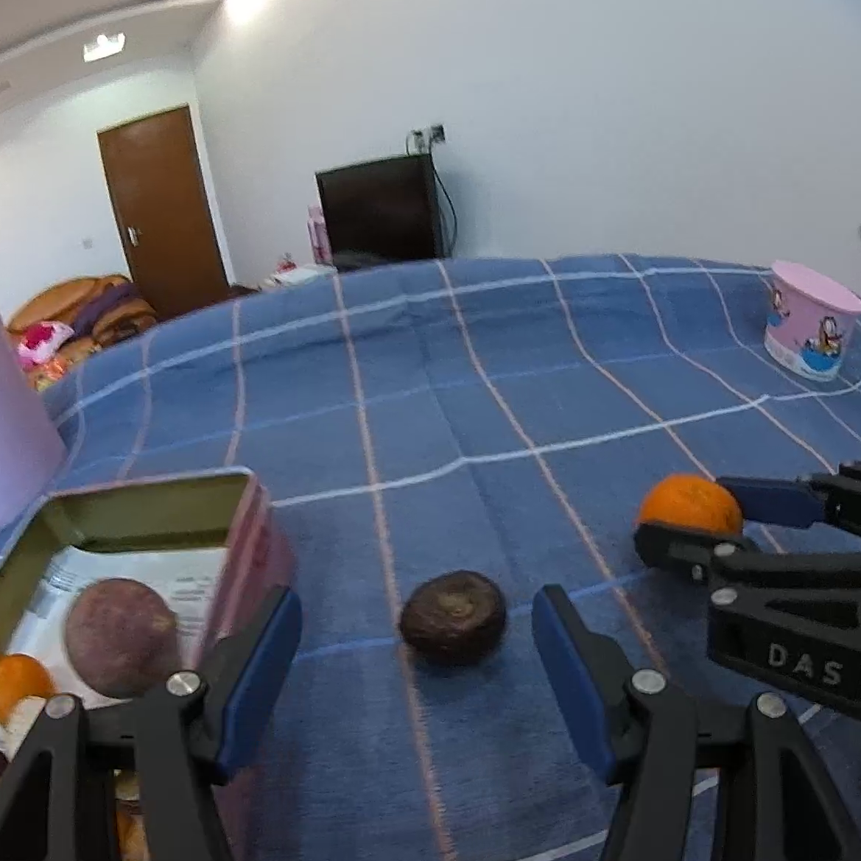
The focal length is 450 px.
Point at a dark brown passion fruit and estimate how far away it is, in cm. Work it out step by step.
Position in the image: (454, 618)
Endpoints: (399, 618), (507, 618)
Size in pixels = 507 − 399 = 108 px
True size ≈ 3.7 cm
Distance = focal length × true size ÷ size in pixels = 450 × 3.7 ÷ 108 = 15.4 cm
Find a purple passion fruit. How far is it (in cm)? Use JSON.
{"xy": [120, 636], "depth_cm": 12.5}
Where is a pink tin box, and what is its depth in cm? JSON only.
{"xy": [251, 557], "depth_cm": 15.6}
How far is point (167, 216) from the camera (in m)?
3.094
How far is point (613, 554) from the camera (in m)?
0.180
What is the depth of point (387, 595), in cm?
18.0
